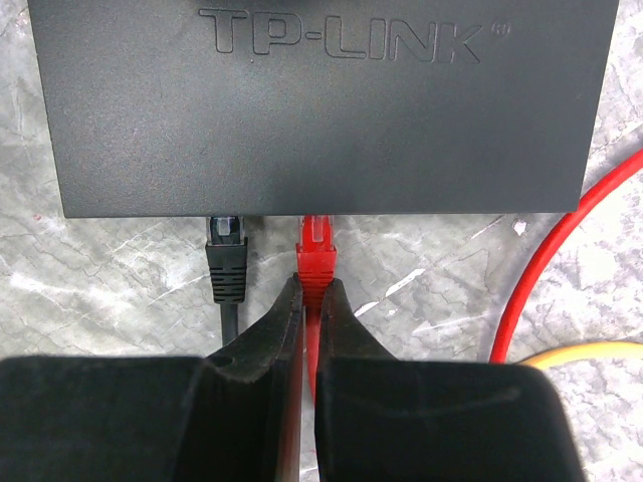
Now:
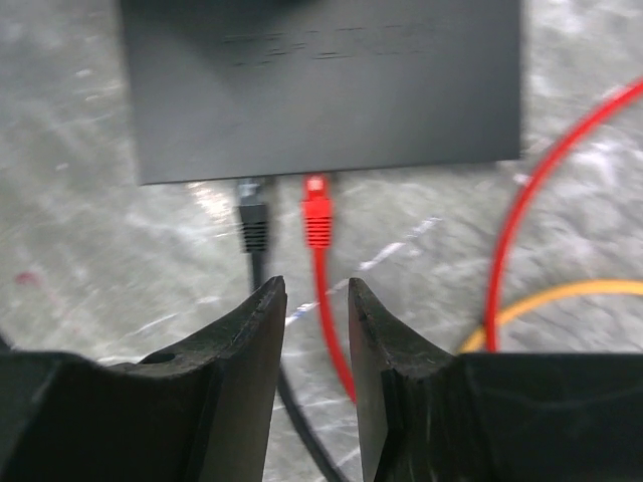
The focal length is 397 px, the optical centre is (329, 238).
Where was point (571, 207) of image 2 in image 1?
[572, 259]
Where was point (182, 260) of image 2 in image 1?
[98, 331]
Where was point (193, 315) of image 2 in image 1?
hidden
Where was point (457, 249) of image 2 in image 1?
[442, 307]
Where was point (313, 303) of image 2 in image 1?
hidden
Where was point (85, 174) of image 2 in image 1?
out of view
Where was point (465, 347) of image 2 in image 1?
hidden
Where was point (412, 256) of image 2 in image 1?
[390, 317]
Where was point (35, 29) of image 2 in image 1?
out of view
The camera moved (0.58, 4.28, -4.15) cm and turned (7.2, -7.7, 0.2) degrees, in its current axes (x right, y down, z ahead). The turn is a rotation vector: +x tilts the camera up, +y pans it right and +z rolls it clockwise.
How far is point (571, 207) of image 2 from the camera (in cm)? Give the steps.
In image 1: (572, 259)
Lens distortion: small
Corrected for the turn = (572, 259) rotated by (-7.2, 7.7, -0.2) degrees = (657, 313)
Shift in y = 313 − 207 = 106 px
Pixels from centre = 313 − 238 = 75 px
Depth = (focal length × move down − pixels from centre × move ahead) / shift = (397 × 4.28 − 75 × (-4.15)) / 106 = (1699.16 − (-311.25)) / 106 = 2010.41 / 106 = 19.0 cm
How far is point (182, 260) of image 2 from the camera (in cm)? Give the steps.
In image 1: (98, 331)
Lens distortion: small
Corrected for the turn = (98, 331) rotated by (-7.2, 7.7, -0.2) degrees = (158, 378)
Shift in y = 378 − 260 = 118 px
Pixels from centre = 378 − 238 = 140 px
Depth = (focal length × move down − pixels from centre × move ahead) / shift = (397 × 4.28 − 140 × (-4.15)) / 118 = (1699.16 − (-581)) / 118 = 2280.16 / 118 = 19.3 cm
